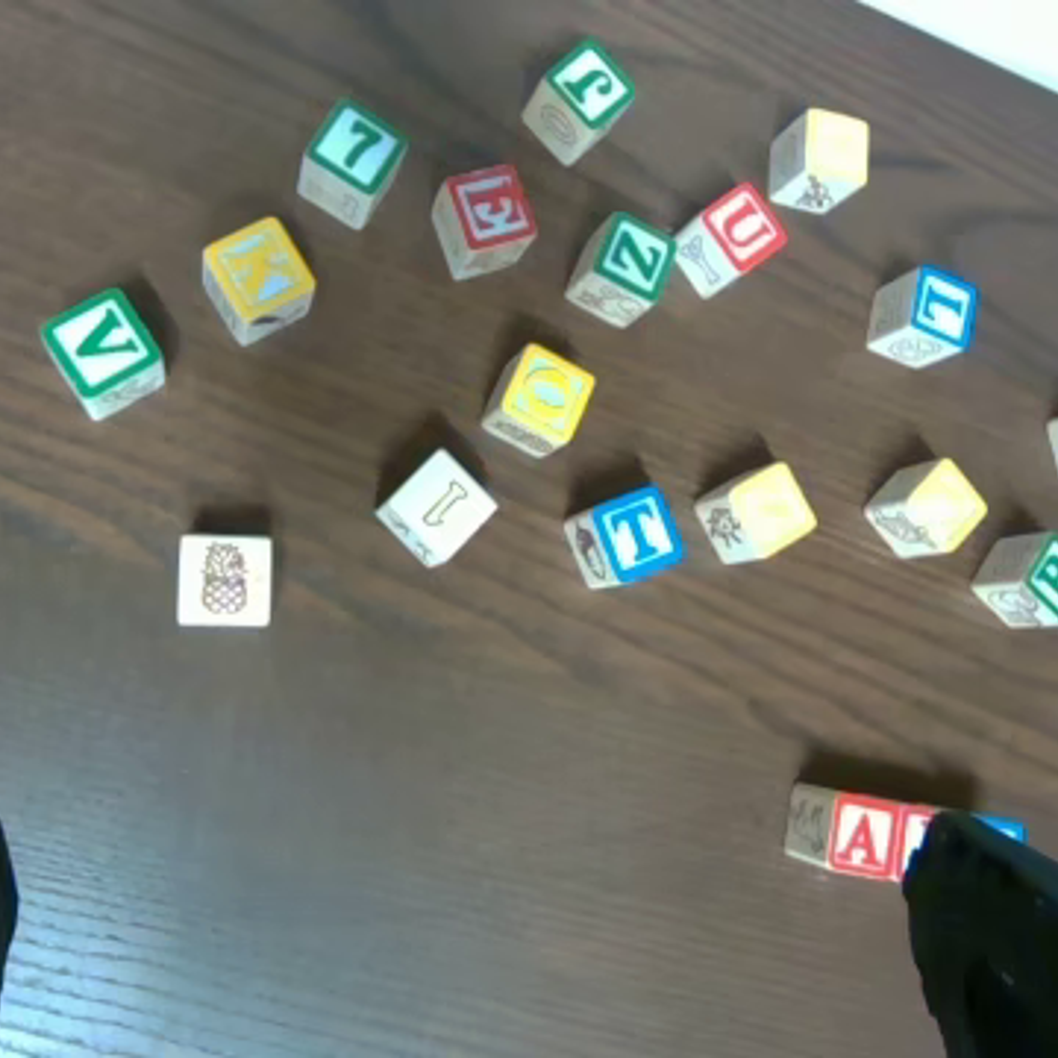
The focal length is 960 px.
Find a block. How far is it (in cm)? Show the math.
Position in the image: (260, 283)
Edge pixels: (233, 235), (283, 325)
Span in pixels = √((283 − 233)² + (325 − 235)²) = 103 px
Real span ≈ 3.5 cm
Depth = focal length × real span ÷ span in pixels = 960 × 3.5 ÷ 103 = 32.6 cm
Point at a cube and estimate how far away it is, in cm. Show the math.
Position in the image: (436, 509)
Edge pixels: (403, 544), (469, 477)
Span in pixels = √((469 − 403)² + (544 − 477)²) = 94 px
Real span ≈ 3.4 cm
Depth = focal length × real span ÷ span in pixels = 960 × 3.4 ÷ 94 = 34.7 cm
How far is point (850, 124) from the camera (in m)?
0.41
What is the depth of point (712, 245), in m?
0.39
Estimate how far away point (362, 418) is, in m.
0.37
